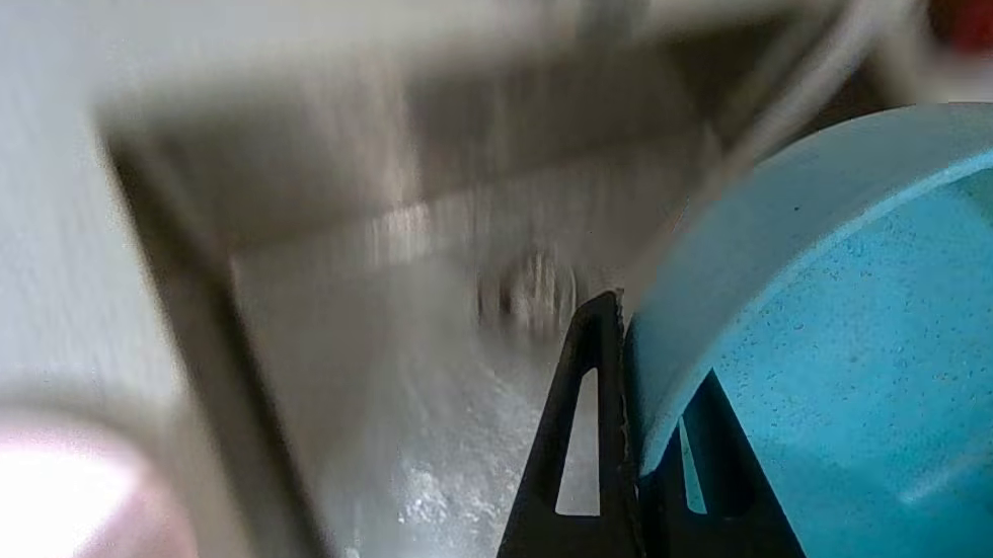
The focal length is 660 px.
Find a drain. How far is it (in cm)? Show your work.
Pixel: (530, 296)
Edges: (517, 330), (541, 247)
Apparent span = sqrt((541 - 517)^2 + (330 - 247)^2) = 86 px
Real span: about 7.9 cm
Distance from the camera = focal length * real span / apparent span = 660 * 7.9 / 86 = 60.6 cm
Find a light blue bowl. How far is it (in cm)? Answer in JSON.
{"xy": [930, 291], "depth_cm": 14.7}
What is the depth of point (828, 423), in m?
0.161
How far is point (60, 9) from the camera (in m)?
0.311
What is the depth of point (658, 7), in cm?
41.8
